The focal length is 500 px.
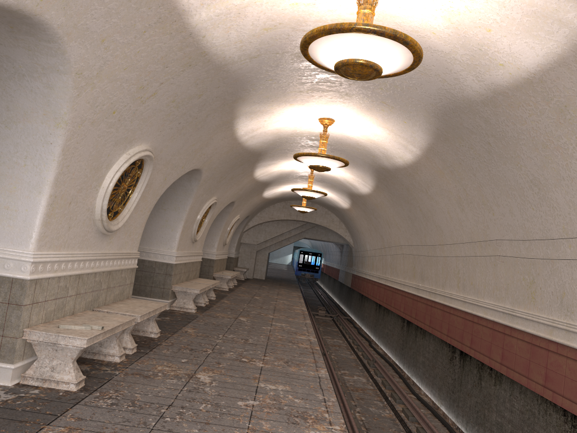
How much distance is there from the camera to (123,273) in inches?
289

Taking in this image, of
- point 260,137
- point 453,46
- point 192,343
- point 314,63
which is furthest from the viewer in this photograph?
point 260,137

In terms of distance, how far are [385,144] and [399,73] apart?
16.4ft

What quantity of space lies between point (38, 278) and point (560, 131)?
5264 millimetres

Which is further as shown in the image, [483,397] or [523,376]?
[483,397]

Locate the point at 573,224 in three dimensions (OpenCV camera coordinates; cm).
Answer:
(307, 8, 539)

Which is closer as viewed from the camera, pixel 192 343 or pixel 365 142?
pixel 192 343

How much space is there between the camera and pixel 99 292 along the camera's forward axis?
6493mm

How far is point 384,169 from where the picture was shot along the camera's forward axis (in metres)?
10.9

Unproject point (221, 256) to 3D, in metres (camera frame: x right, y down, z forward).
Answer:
(-2.42, 1.44, 18.14)

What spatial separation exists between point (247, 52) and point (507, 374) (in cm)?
547

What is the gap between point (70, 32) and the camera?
362 centimetres

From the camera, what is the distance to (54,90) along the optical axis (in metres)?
4.15

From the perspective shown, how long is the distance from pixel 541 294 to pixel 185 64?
5.05 metres

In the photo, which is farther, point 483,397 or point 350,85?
point 483,397

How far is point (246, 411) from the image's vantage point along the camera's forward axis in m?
4.77

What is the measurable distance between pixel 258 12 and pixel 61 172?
243 centimetres

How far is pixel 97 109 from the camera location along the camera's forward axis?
15.4ft

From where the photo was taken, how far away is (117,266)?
7.05 metres

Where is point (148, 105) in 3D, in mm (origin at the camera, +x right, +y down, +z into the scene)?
(-1548, -1230, 5524)

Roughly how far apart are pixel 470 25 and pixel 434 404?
7605 mm

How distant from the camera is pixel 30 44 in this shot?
371cm

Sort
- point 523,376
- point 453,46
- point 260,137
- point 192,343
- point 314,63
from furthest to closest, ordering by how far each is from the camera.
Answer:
point 260,137
point 192,343
point 523,376
point 453,46
point 314,63
